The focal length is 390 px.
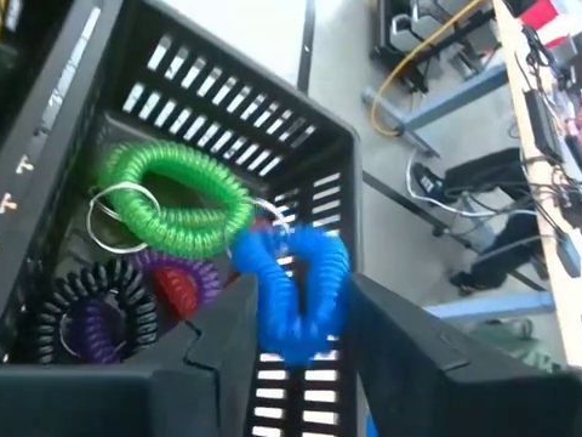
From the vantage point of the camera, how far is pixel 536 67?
1.665 m

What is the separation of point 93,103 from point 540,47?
7.072ft

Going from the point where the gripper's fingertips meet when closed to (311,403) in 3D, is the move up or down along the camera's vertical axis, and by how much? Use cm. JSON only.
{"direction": "down", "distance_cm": 4.9}

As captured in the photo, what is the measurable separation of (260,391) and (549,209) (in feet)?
4.492

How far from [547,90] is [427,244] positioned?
91.1cm

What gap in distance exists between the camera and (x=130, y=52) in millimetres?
138

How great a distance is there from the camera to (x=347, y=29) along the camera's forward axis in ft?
7.720

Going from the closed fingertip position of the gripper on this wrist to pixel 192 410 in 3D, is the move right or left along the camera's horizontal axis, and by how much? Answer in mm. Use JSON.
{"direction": "left", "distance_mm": 17}

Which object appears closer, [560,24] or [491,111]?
[560,24]

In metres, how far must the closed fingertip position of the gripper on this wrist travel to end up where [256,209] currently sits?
0.089

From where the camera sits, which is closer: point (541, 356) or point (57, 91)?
point (57, 91)

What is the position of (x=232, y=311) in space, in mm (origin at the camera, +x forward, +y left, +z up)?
(78, 12, -19)

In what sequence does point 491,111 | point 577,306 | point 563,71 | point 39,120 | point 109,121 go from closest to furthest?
point 39,120
point 109,121
point 577,306
point 563,71
point 491,111

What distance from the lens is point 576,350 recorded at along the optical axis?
1.072 meters

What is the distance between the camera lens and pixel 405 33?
2269 mm

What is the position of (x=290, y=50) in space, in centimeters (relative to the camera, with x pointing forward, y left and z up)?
(190.6, 0.6, 81.7)

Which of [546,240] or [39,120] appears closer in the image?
[39,120]

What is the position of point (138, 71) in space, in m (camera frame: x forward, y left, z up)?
(0.144, 0.057, 0.055)

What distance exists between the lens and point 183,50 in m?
0.139

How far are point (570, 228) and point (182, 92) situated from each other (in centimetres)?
148.7

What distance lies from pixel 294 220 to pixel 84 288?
97mm

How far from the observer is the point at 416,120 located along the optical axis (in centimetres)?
230.6

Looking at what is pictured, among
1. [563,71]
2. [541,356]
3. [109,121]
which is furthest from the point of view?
[563,71]

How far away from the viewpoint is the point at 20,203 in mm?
82

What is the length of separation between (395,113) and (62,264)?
7.850 feet

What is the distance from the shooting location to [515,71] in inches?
60.44

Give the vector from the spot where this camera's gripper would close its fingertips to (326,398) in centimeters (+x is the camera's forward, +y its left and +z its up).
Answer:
(3.2, -0.8, -4.6)
